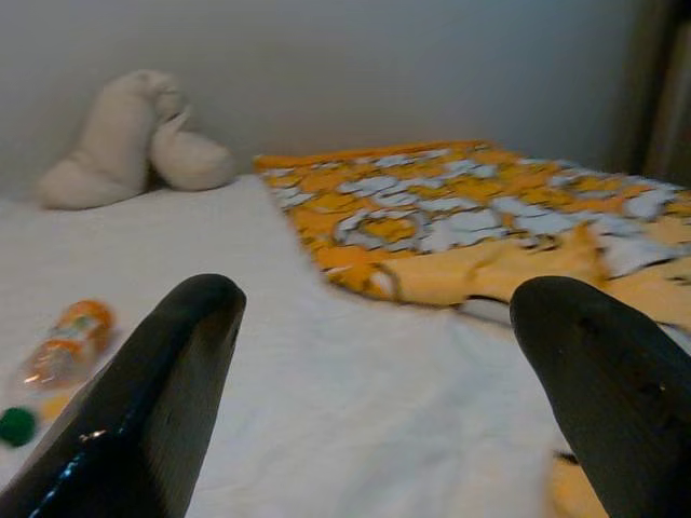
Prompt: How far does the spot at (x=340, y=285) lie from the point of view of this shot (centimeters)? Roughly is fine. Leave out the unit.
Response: 60

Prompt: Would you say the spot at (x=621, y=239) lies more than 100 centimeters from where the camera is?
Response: no

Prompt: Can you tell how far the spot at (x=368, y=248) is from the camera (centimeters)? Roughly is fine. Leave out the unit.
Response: 68

